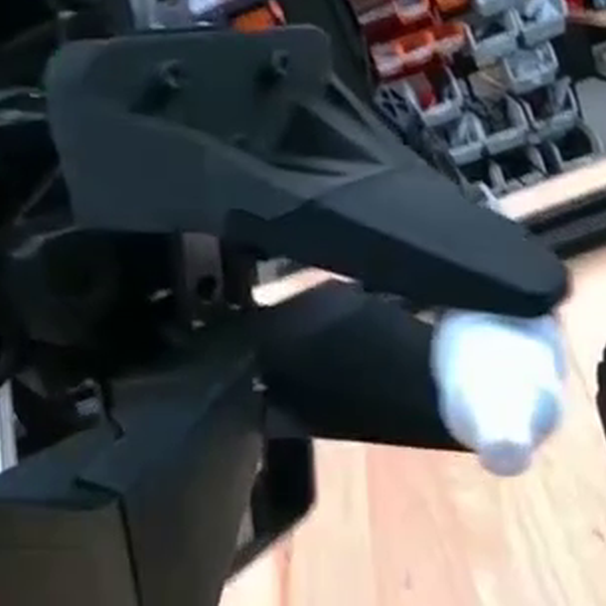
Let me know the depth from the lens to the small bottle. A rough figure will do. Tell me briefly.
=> That's 8 centimetres.
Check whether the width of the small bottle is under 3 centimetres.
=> Yes
